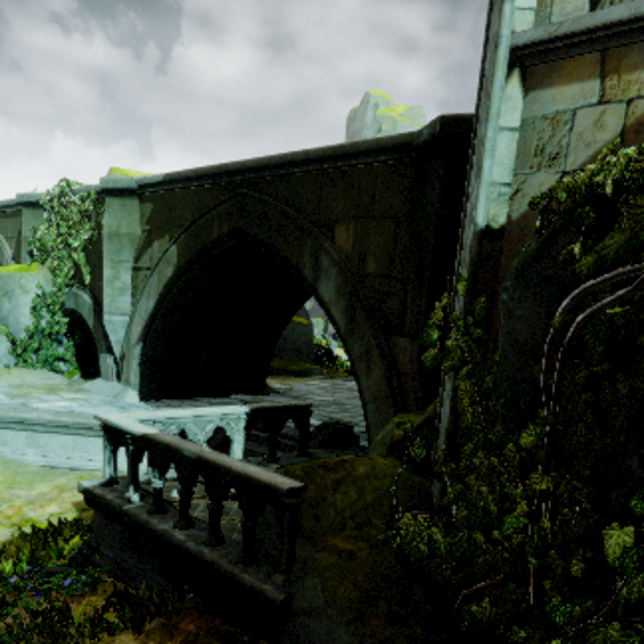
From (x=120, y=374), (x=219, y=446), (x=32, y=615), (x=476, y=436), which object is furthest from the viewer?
(x=120, y=374)

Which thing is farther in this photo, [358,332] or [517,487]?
[358,332]

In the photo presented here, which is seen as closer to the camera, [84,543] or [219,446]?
[84,543]

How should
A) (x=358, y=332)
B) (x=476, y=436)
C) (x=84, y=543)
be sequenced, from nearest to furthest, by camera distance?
(x=476, y=436) < (x=84, y=543) < (x=358, y=332)

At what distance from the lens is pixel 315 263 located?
1077cm

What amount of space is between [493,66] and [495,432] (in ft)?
9.91

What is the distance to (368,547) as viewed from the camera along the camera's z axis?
5.39 m

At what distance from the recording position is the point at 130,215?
49.7 feet

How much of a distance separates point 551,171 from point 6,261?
19343mm

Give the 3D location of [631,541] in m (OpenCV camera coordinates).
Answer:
(1.76, 1.27, 3.51)

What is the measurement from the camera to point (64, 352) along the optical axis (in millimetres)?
17675

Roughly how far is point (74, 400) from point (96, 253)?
4230 mm

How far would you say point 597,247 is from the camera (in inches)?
168

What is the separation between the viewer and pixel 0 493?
10.4m

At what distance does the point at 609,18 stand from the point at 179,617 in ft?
21.0

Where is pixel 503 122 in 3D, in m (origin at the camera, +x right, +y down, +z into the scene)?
(1.51, -1.60, 5.79)

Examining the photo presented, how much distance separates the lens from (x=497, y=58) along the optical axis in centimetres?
572

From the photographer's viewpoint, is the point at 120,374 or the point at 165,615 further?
the point at 120,374

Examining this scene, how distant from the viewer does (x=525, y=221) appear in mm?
5675

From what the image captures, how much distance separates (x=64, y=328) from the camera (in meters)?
17.5

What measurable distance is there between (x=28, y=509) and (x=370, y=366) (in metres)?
5.91

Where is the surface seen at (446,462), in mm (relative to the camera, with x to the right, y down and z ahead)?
(1086, 1263, 5485)

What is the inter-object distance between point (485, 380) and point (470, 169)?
2.15 metres
